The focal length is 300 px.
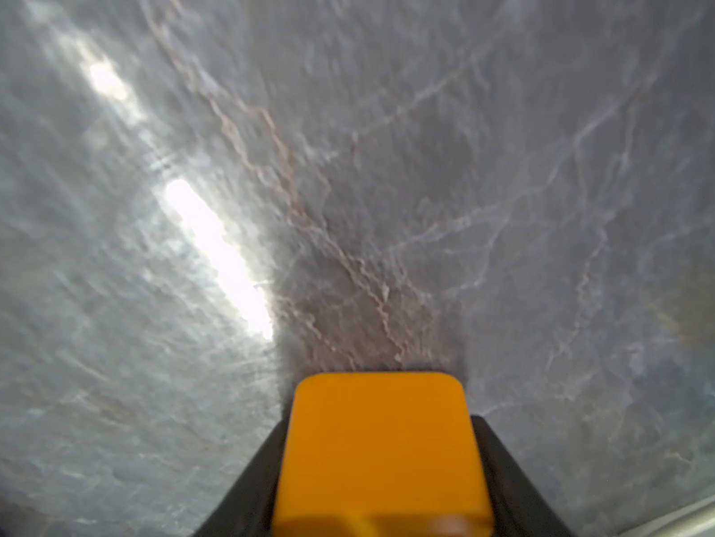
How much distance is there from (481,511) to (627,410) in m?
0.09

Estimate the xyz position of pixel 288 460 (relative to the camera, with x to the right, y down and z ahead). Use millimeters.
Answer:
(-16, 41, 71)

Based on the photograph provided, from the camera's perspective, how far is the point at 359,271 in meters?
0.07

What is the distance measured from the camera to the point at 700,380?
9.9 cm

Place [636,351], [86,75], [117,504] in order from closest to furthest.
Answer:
[86,75], [636,351], [117,504]

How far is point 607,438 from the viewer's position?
0.12 m

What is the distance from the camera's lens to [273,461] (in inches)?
3.07

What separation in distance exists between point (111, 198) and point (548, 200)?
85 mm

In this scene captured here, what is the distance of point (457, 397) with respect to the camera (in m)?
0.08

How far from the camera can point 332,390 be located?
81 mm

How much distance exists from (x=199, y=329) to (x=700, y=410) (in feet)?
0.58

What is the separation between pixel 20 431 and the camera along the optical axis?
0.09m

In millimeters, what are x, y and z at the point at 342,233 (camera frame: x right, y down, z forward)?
(-3, -7, 63)

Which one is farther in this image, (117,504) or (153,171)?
(117,504)

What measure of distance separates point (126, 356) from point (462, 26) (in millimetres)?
99

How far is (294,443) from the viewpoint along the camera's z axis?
2.86 inches

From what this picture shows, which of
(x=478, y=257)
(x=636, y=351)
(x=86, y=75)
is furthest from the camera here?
(x=636, y=351)

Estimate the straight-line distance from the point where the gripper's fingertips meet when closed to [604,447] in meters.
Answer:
0.10

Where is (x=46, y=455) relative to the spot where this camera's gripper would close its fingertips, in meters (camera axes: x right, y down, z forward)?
(-0.103, 0.006, 0.006)

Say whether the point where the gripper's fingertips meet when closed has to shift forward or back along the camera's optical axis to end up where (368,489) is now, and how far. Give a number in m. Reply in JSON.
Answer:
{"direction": "back", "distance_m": 0.030}

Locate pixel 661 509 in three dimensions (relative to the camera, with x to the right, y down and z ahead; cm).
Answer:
(17.9, 13.3, 16.9)

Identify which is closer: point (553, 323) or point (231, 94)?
point (231, 94)

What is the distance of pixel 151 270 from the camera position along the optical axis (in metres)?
0.07

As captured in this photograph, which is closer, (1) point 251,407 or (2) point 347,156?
(2) point 347,156

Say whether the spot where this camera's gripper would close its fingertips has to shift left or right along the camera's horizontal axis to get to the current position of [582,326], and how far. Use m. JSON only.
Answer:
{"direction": "right", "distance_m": 0.058}

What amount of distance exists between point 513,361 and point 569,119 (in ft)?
0.21

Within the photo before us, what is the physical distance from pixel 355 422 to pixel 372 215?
0.157ft
